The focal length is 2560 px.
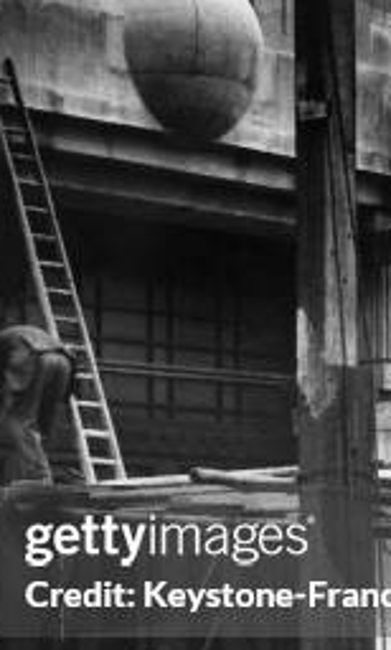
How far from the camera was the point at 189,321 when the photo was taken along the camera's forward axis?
21142mm

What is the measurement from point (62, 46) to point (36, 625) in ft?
14.4

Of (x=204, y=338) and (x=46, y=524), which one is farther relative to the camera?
(x=204, y=338)

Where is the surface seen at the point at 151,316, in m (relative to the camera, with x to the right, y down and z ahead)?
(-0.36, -0.07, 20.86)

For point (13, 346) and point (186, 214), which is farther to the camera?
point (186, 214)

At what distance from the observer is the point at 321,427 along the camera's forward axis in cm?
1412

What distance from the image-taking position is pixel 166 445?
20.9m

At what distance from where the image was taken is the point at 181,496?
1629 cm

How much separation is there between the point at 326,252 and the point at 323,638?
7.07 ft

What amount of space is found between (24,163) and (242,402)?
381 cm

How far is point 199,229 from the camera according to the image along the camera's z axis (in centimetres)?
2104

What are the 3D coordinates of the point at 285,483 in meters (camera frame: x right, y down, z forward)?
(0.54, 0.94, 15.22)

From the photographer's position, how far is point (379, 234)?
66.0ft

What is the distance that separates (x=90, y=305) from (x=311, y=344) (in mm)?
6199

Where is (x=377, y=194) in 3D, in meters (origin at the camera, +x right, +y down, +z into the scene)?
(1.52, -1.10, 21.46)

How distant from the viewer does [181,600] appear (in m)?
19.2

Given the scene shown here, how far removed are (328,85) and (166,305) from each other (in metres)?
6.74

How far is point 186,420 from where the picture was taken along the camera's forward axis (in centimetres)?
2112

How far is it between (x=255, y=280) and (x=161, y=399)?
56.1 inches

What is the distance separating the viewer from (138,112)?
19639 millimetres
